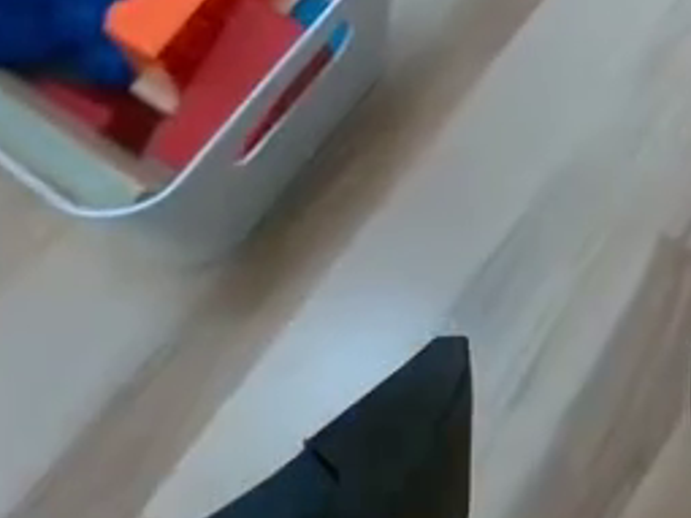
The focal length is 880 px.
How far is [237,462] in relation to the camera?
0.309 metres

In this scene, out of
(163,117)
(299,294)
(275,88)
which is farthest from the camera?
(299,294)

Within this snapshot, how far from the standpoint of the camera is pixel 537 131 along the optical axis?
1.082 ft

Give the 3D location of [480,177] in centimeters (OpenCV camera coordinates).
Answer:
(5.2, -3.1, 32.8)

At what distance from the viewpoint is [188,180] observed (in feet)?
0.861

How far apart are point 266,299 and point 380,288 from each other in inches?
1.60

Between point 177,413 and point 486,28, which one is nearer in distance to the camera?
point 177,413

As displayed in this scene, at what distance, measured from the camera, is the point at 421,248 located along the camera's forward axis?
322 mm

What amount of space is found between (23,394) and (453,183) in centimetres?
16.7

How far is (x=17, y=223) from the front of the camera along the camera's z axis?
1.131 ft

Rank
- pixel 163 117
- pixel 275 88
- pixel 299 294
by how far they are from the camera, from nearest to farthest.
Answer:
pixel 275 88 → pixel 163 117 → pixel 299 294

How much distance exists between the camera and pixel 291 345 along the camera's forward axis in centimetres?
31.9

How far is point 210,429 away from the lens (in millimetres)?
314

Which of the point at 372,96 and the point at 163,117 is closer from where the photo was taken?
the point at 163,117

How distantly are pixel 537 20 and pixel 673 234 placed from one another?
0.103 meters

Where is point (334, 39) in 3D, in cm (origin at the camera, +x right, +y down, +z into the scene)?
(-0.3, -7.1, 28.5)

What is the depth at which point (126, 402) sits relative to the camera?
0.320 metres

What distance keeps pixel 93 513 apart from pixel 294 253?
0.109 m

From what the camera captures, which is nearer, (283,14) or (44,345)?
(283,14)

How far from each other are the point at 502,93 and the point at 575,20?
45 mm

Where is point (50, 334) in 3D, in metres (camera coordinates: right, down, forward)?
(-0.101, 0.026, 0.331)

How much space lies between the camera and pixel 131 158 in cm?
29.0

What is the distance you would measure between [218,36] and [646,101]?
162mm
